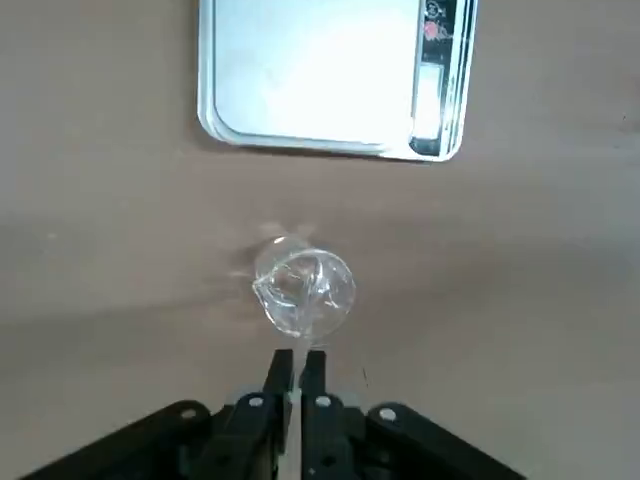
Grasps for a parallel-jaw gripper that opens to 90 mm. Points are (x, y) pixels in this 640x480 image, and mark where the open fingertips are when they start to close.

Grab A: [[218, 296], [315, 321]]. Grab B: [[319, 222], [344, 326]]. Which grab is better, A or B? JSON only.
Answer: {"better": "B", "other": "slips"}

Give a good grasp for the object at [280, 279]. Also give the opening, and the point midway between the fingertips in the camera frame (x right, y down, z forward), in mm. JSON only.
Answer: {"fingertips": [[302, 343], [337, 231]], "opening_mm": 88, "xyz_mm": [-1, 32, 288]}

